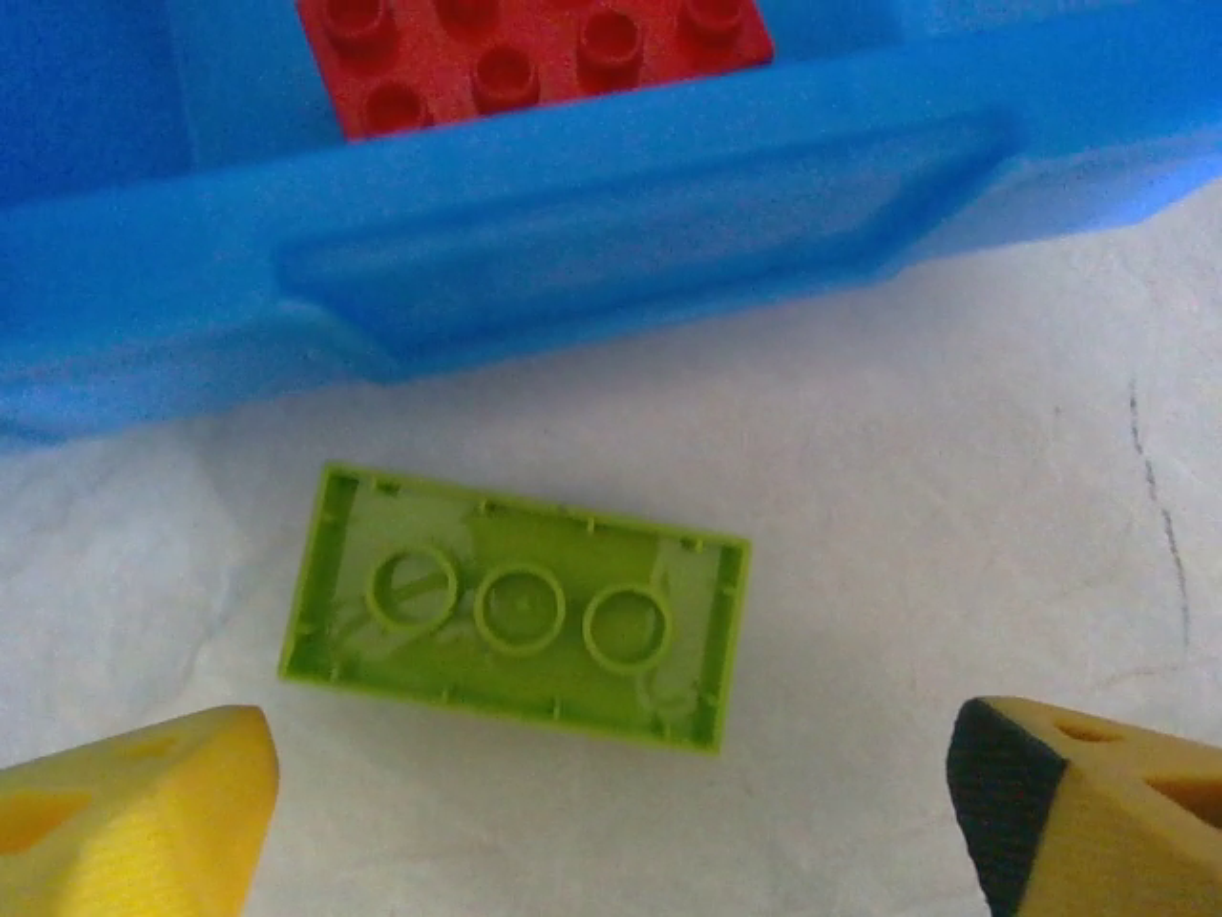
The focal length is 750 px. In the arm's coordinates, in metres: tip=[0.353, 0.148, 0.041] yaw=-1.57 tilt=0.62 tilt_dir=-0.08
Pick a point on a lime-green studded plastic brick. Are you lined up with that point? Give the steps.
Lime-green studded plastic brick: at (518, 608)
Spot straight below the gripper: (606, 718)
Error right in the picture ~ -0.013 m
Error up in the picture ~ 0.016 m
Picture right, in the arm's axes = (cos(yaw), sin(yaw)) = (cos(-1.57), sin(-1.57)) = (0.001, -1.000)
Picture up, in the arm's axes = (-sin(yaw), cos(yaw)) = (1.000, 0.001)
Move = error right * picture right + error up * picture up = -0.013 * (0.001, -1.000) + 0.016 * (1.000, 0.001) = (0.016, 0.013) m
New position = tip + move = (0.353, 0.148) + (0.016, 0.013) = (0.369, 0.161) m
Distance to move = sqrt(0.016**2 + 0.013**2) = 0.021 m
Lined up (within 0.02 m)? 0.021 >= 0.02, so no
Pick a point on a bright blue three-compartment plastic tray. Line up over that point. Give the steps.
Bright blue three-compartment plastic tray: at (631, 230)
Spot straight below the gripper: (606, 718)
Error right in the picture ~ 0.001 m
Error up in the picture ~ 0.056 m
Picture right, in the arm's axes = (cos(yaw), sin(yaw)) = (cos(-1.57), sin(-1.57)) = (0.001, -1.000)
Picture up, in the arm's axes = (-sin(yaw), cos(yaw)) = (1.000, 0.001)
Move = error right * picture right + error up * picture up = 0.001 * (0.001, -1.000) + 0.056 * (1.000, 0.001) = (0.056, -0.001) m
New position = tip + move = (0.353, 0.148) + (0.056, -0.001) = (0.409, 0.147) m
Distance to move = sqrt(0.056**2 + (-0.001)**2) = 0.056 m
Lined up to begin with (within 0.02 m)? 0.056 >= 0.02, so no
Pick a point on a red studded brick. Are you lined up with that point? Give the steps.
Red studded brick: at (556, 46)
Spot straight below the gripper: (606, 718)
Error right in the picture ~ -0.007 m
Error up in the picture ~ 0.098 m
Picture right, in the arm's axes = (cos(yaw), sin(yaw)) = (cos(-1.57), sin(-1.57)) = (0.001, -1.000)
Picture up, in the arm's axes = (-sin(yaw), cos(yaw)) = (1.000, 0.001)
Move = error right * picture right + error up * picture up = -0.007 * (0.001, -1.000) + 0.098 * (1.000, 0.001) = (0.098, 0.007) m
New position = tip + move = (0.353, 0.148) + (0.098, 0.007) = (0.451, 0.155) m
Distance to move = sqrt(0.098**2 + 0.007**2) = 0.098 m
Lined up (within 0.02 m)? 0.098 >= 0.02, so no
